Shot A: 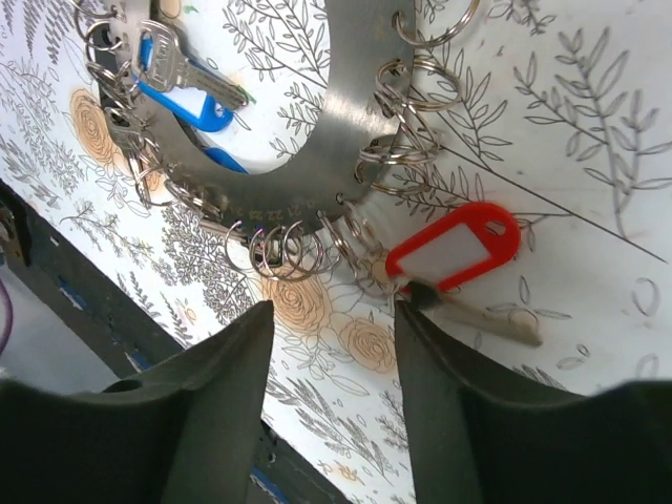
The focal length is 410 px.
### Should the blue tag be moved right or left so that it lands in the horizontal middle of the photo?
Right.

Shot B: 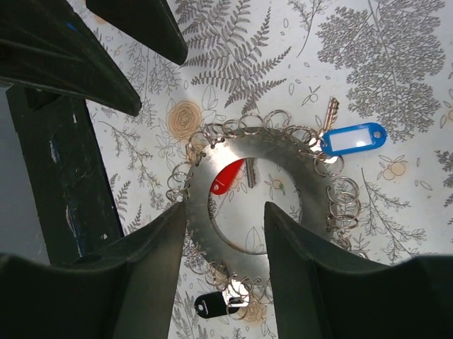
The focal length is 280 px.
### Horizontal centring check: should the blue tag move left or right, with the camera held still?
Left.

